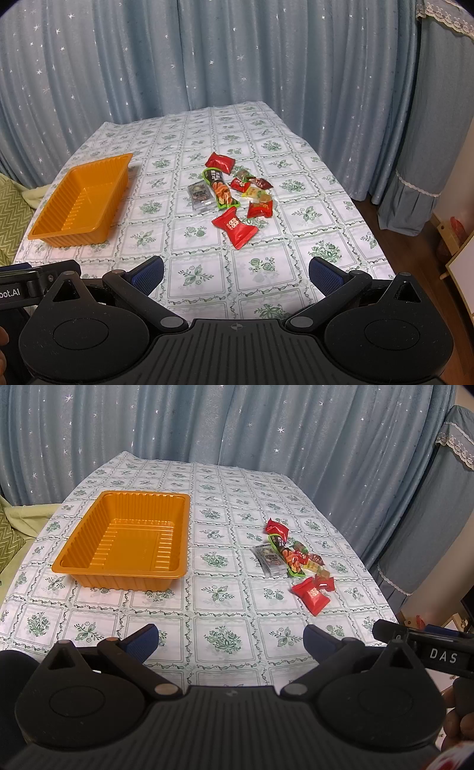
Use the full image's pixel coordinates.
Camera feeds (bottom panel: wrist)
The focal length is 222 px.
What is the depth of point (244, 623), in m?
0.34
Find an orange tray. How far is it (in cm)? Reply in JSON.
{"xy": [124, 537], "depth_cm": 43.2}
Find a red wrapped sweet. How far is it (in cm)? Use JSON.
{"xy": [312, 596], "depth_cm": 38.3}
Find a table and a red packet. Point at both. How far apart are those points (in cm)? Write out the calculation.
Table: at (225, 598), depth ≈ 37.4 cm
Red packet: at (277, 528), depth ≈ 52.9 cm
Offset in the image plane ≈ 19.5 cm
Depth offset = 52.9 − 37.4 = 15.5 cm
Distance = √(offset in the image plane² + depth offset²) = √(19.5² + 15.5²) = 24.9 cm
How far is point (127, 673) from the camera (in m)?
0.07
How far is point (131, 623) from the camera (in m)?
0.30
